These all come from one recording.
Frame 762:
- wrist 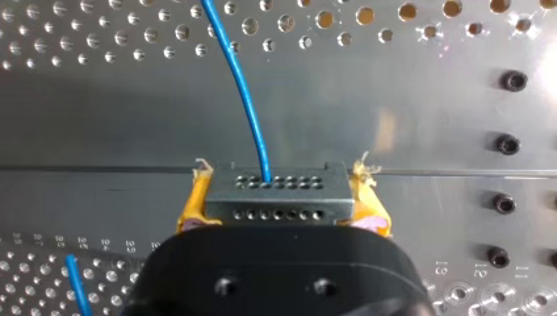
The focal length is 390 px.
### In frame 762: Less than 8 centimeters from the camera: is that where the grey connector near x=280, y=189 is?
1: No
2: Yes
1

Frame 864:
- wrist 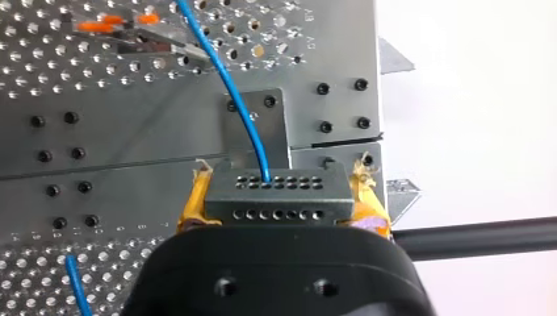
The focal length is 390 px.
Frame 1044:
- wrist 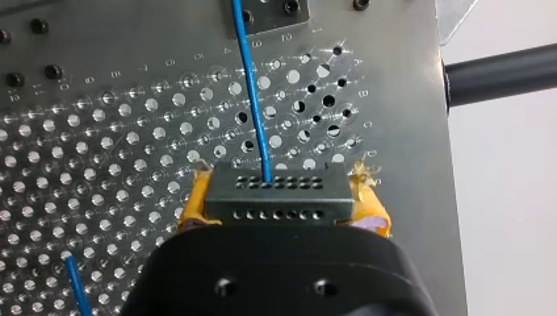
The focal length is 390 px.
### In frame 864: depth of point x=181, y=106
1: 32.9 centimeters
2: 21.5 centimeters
1

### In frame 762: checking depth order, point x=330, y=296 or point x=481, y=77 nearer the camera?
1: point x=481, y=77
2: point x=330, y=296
2

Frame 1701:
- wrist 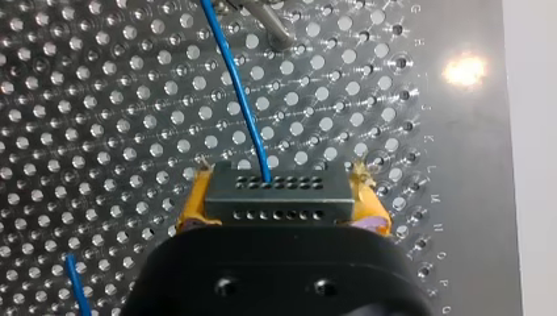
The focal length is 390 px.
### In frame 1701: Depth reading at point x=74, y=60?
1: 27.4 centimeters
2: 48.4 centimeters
1

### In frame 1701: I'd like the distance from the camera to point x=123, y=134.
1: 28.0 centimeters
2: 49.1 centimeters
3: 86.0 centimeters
1

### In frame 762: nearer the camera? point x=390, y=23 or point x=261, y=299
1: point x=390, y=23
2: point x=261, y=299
2

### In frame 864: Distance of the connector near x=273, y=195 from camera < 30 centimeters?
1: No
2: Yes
2

